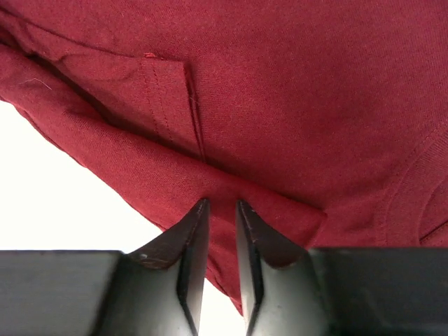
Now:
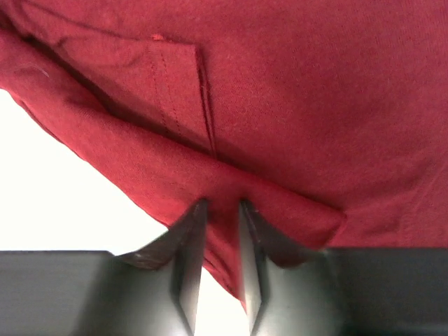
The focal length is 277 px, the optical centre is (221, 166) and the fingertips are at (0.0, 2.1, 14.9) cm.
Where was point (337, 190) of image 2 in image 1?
[316, 190]
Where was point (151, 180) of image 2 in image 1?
[146, 183]
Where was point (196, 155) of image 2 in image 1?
[186, 160]
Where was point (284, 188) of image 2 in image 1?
[268, 189]
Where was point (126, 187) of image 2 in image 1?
[122, 190]
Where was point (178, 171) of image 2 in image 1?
[171, 175]
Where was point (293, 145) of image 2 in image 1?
[275, 149]
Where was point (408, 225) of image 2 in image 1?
[382, 221]
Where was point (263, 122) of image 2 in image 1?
[247, 129]
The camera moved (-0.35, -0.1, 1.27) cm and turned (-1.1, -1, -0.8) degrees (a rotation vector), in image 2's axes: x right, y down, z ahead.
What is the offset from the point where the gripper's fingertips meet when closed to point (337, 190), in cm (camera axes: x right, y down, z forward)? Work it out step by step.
Same point in image 1: (316, 190)
Lens distortion: small
Without the rotation = (316, 190) rotated by (1.1, 1, 0.8) degrees = (321, 186)
Parallax in x = 321 - 337 = -16 px
Pixels from centre = 321 - 221 = 100 px
Depth = (focal length * move right - pixels from centre * move ahead) / parallax = (277 * (-0.35) - 100 * 1.27) / (-16) = (-96.95 - 127) / (-16) = -223.95 / (-16) = 14.0 cm
Right of the camera = (x - centre x) * depth / focal length = (337 - 221) * 14.0 / 277 = 5.9 cm
Down from the camera = (y - centre y) * depth / focal length = (190 - 166) * 14.0 / 277 = 1.2 cm
Offset = (right, down, depth) - fingertips = (5.9, 1.2, 14.0) - (0.0, 2.1, 14.9) = (5.9, -0.9, -0.9) cm
Is that point where the fingertips would close? no
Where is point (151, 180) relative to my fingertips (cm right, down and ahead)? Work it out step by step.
Same point in image 1: (146, 183)
Lens distortion: small
Without the rotation = (146, 183) rotated by (1.1, 1, 0.8) degrees = (151, 177)
Parallax in y = 177 - 180 = -3 px, too small to triangulate
Depth by eye ≈ 13.8 cm
Right of the camera = (x - centre x) * depth / focal length = (151 - 221) * 13.8 / 277 = -3.5 cm
Down from the camera = (y - centre y) * depth / focal length = (180 - 166) * 13.8 / 277 = 0.7 cm
Offset = (right, down, depth) - fingertips = (-3.5, 0.7, 13.8) - (0.0, 2.1, 14.9) = (-3.5, -1.4, -1.1) cm
Is that point where the fingertips would close? no
